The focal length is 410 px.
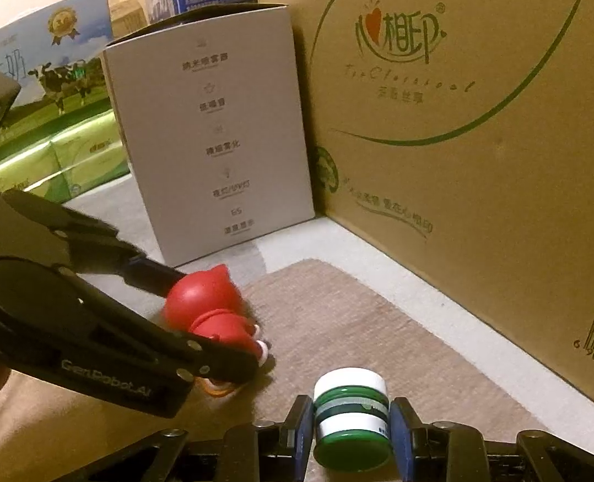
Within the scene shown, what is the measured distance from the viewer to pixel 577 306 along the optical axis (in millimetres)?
153

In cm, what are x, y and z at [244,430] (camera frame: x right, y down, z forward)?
(-1.3, 4.3, 8.8)

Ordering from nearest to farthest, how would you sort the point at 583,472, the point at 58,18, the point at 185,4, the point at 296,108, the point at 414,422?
the point at 583,472
the point at 414,422
the point at 296,108
the point at 185,4
the point at 58,18

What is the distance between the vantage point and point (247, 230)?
0.337 meters

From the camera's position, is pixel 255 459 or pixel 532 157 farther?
pixel 532 157

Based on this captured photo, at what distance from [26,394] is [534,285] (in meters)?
0.319

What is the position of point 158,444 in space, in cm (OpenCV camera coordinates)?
(-3.2, 4.4, 8.0)

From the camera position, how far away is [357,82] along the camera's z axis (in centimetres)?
24.4

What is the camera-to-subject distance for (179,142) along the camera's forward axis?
0.285m

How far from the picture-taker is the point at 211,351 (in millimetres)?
178

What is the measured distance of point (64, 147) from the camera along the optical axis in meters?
0.509

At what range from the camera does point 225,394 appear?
0.673ft

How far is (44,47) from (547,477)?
69.1 cm

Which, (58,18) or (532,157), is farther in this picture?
(58,18)

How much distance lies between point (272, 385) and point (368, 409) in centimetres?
9.3

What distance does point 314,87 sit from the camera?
0.959 ft

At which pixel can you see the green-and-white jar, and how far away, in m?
(351, 420), 0.120 m

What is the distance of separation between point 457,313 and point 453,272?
0.026 metres
